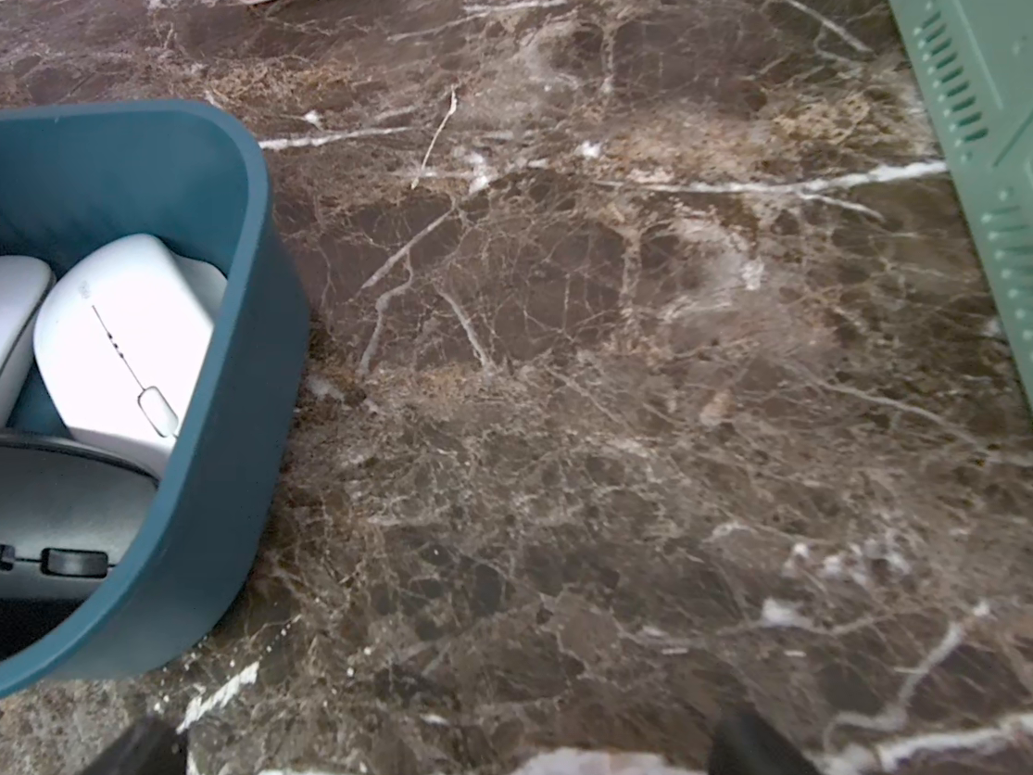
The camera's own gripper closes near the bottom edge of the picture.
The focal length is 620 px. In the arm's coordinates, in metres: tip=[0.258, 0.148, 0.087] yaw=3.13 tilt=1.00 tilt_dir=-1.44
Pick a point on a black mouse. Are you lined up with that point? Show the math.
Black mouse: pixel (14, 515)
Spot straight below the gripper: (501, 767)
Offset right in the picture ≈ -0.127 m
Offset up in the picture ≈ 0.054 m
Picture right, in the arm's axes = (cos(yaw), sin(yaw)) = (cos(3.13), sin(3.13)) = (-1.000, 0.012)
Picture up, in the arm's axes = (-sin(yaw), cos(yaw)) = (-0.012, -1.000)
Move = offset right × picture right + offset up × picture up = -0.127 × (-1.000, 0.012) + 0.054 × (-0.012, -1.000) = (0.126, -0.056) m
Goal = tip + move = (0.258, 0.148) + (0.126, -0.056) = (0.384, 0.092) m
Distance to move = √(0.126² + (-0.056)²) = 0.138 m
Lined up (within 0.02 m)? 0.138 ≥ 0.02, so no
